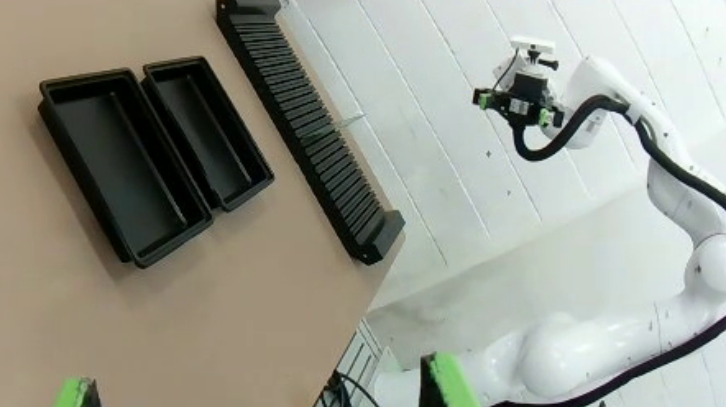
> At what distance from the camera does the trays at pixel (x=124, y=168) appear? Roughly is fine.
Maybe 58 centimetres.
